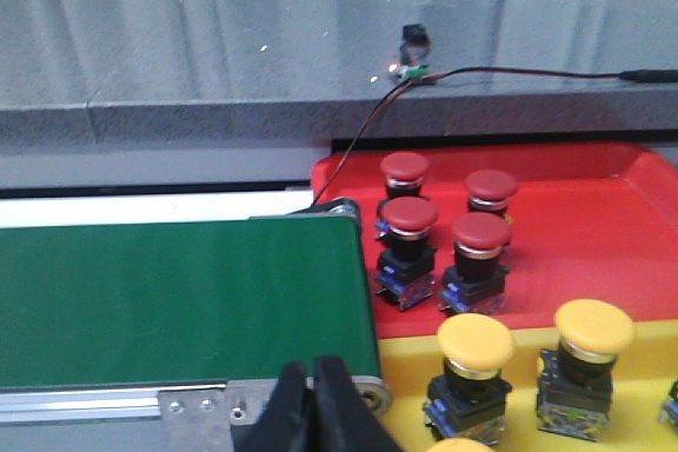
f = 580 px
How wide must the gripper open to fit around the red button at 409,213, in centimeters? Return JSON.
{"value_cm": 3.7}
